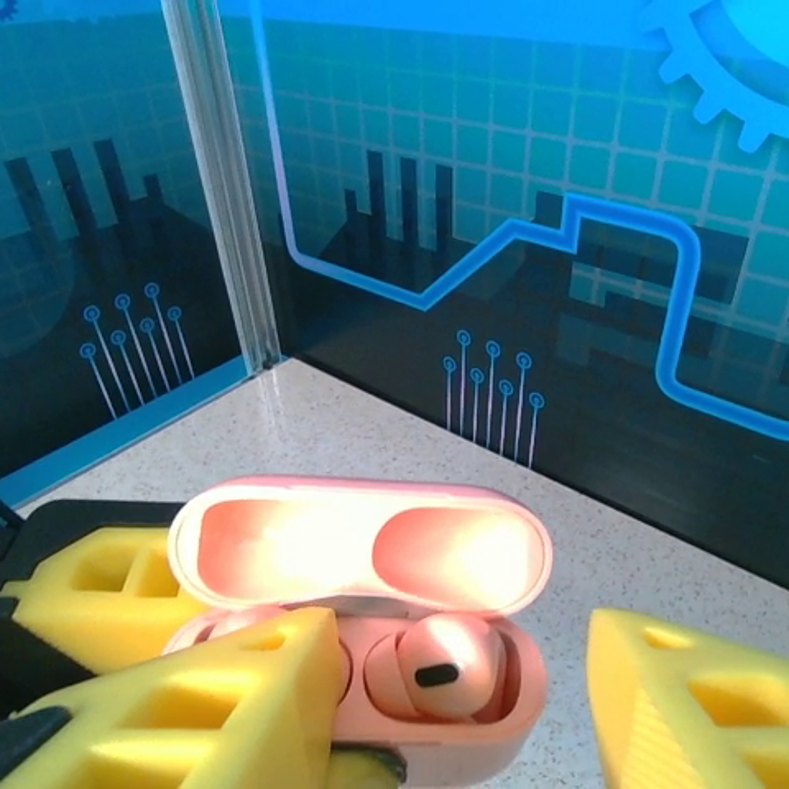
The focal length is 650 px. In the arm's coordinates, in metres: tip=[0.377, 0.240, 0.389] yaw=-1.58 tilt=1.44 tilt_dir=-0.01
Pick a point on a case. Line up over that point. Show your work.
Case: pixel (489, 752)
Where the gripper would land: (462, 654)
Gap right in the picture ~ 0.004 m
Gap up in the picture ~ -0.007 m
Picture right, in the arm's axes = (cos(yaw), sin(yaw)) = (cos(-1.58), sin(-1.58)) = (-0.009, -1.000)
Picture up, in the arm's axes = (-sin(yaw), cos(yaw)) = (1.000, -0.009)
Move = gap right * picture right + gap up * picture up = 0.004 * (-0.009, -1.000) + (-0.007) * (1.000, -0.009) = (-0.007, -0.004) m
Goal = tip + move = (0.377, 0.240) + (-0.007, -0.004) = (0.370, 0.236) m
Distance to move = sqrt((-0.007)**2 + (-0.004)**2) = 0.008 m
Already lined up (within 0.02 m)? 0.008 < 0.02, so yes
